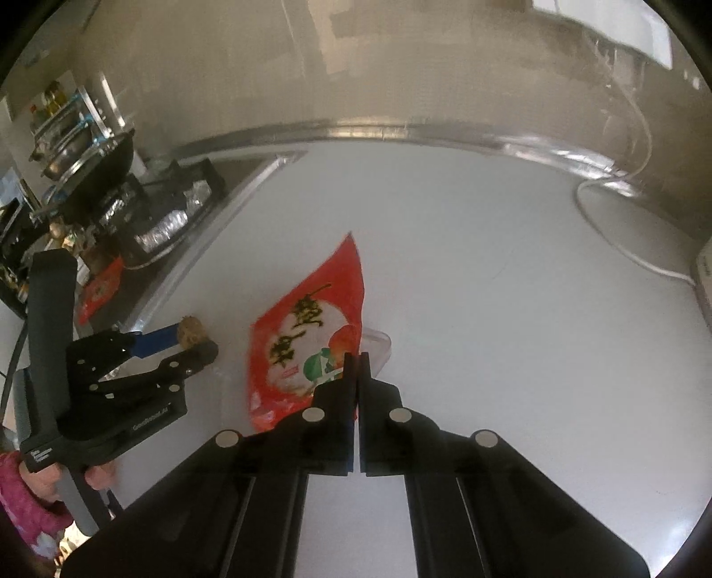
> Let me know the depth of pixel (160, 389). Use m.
roughly 0.126 meters
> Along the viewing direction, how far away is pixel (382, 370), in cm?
roughly 18.1 centimeters
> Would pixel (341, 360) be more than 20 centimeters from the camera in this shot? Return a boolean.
false
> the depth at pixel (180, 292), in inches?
roughly 10.5 inches
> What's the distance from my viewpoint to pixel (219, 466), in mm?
roughly 56 millimeters
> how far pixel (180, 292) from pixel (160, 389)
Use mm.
roughly 173 millimeters
